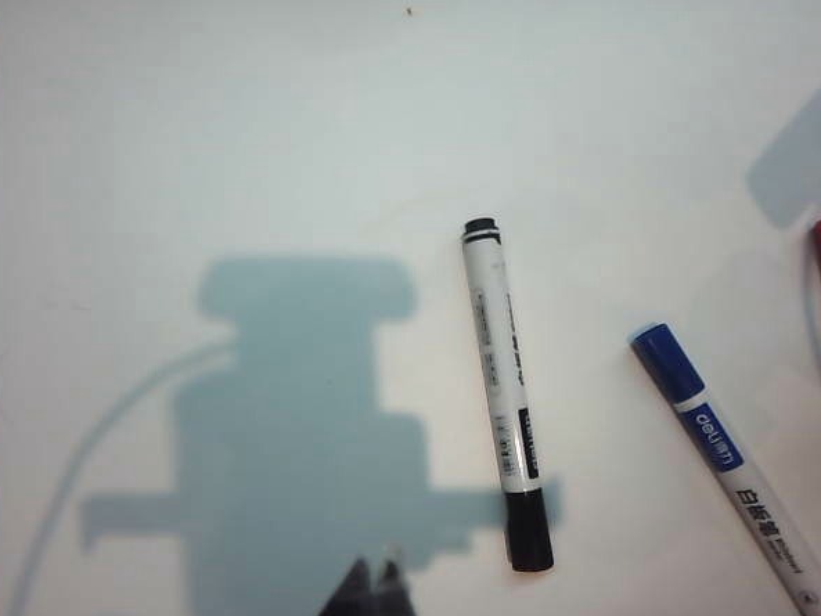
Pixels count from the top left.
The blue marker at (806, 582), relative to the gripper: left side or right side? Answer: right
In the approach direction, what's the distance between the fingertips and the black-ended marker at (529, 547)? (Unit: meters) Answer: roughly 0.114m
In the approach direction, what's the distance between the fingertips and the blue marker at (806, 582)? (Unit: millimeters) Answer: roughly 111mm
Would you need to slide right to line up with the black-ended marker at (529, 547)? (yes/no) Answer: yes
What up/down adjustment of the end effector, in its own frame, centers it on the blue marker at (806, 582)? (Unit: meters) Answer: down by 0.132m
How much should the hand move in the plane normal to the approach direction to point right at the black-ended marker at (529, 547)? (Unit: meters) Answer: right by 0.046m, down by 0.117m
